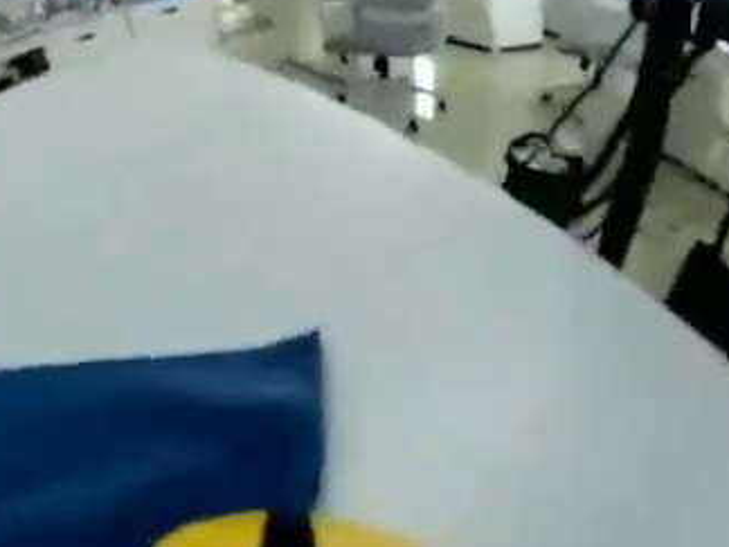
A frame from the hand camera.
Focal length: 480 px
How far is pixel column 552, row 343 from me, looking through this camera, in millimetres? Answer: Approximately 175 millimetres
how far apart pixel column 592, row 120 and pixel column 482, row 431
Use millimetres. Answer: Approximately 2683 millimetres
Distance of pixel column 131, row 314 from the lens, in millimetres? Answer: Approximately 193 millimetres
